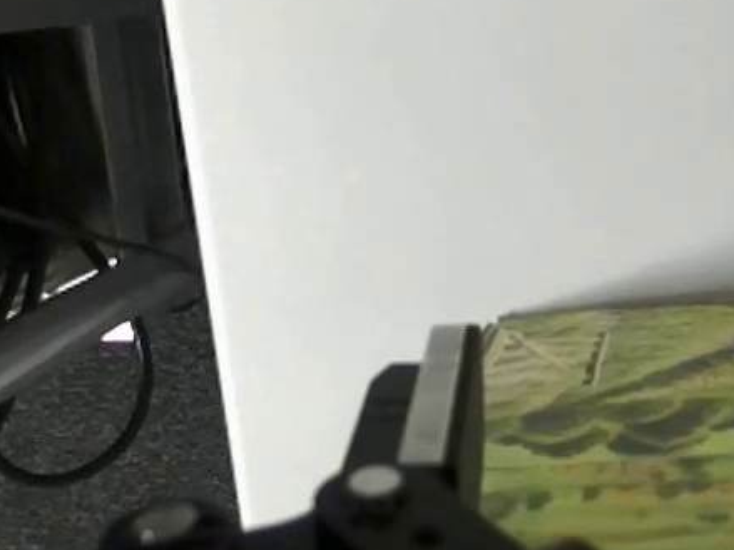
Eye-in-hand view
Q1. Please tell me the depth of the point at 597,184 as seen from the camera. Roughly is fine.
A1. 27 centimeters

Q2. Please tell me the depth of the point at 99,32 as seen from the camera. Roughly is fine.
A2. 96 centimeters

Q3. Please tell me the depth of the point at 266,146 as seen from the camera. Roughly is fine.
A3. 29 centimeters

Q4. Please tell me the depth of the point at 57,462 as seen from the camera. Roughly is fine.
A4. 143 centimeters

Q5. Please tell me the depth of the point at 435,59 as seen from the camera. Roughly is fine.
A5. 28 centimeters

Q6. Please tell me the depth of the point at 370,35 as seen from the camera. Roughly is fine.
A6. 28 centimeters

